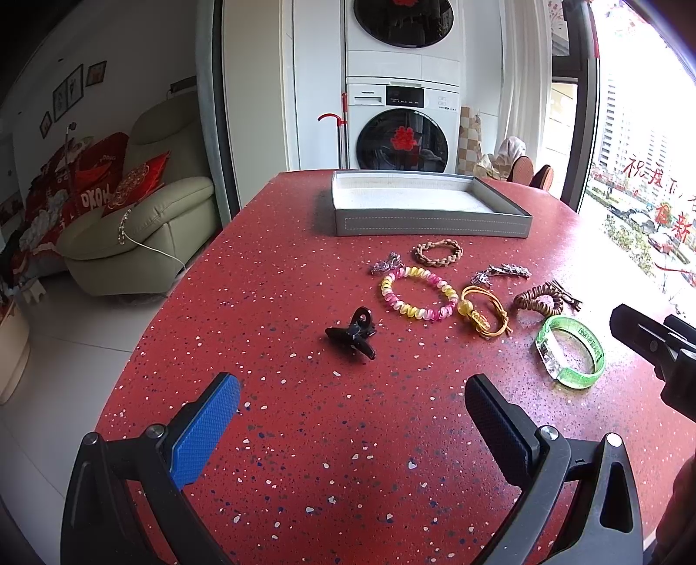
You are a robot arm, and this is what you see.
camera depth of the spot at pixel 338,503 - 11 cm
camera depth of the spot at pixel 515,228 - 33 cm
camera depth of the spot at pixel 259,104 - 86 cm
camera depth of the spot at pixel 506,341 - 19 cm
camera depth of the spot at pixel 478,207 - 42 cm
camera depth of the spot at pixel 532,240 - 34 cm
